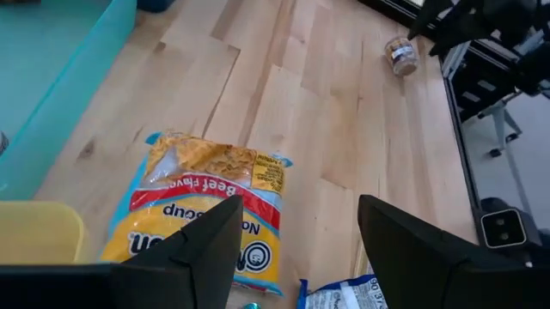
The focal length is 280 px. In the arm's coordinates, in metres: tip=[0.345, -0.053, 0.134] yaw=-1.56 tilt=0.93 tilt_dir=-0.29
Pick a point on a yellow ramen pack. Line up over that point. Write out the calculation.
Yellow ramen pack: at (195, 171)
Going straight down, the gripper lands at: (224, 264)
Gap right in the picture ≈ -0.037 m
Gap up in the picture ≈ 0.054 m
Picture right, in the arm's axes = (cos(yaw), sin(yaw)) = (cos(-1.56), sin(-1.56)) = (0.011, -1.000)
Picture up, in the arm's axes = (-sin(yaw), cos(yaw)) = (1.000, 0.011)
Move = gap right × picture right + gap up × picture up = -0.037 × (0.011, -1.000) + 0.054 × (1.000, 0.011) = (0.054, 0.038) m
Goal = tip + move = (0.345, -0.053) + (0.054, 0.038) = (0.399, -0.015) m
Length of the move = √(0.054² + 0.038²) = 0.066 m
Already lined up (within 0.02 m)? 0.066 ≥ 0.02, so no
